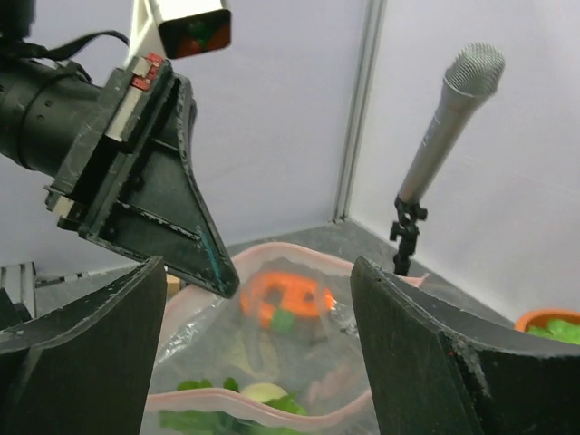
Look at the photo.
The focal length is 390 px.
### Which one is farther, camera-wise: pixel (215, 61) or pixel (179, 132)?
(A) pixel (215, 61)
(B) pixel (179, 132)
A

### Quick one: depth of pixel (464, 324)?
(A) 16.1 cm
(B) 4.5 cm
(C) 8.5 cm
C

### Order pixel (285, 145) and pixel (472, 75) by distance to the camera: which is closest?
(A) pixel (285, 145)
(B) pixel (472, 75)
B

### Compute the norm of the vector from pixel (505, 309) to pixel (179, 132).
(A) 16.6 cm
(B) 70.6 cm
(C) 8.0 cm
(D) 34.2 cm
B

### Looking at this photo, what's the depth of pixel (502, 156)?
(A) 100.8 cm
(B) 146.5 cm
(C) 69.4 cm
C

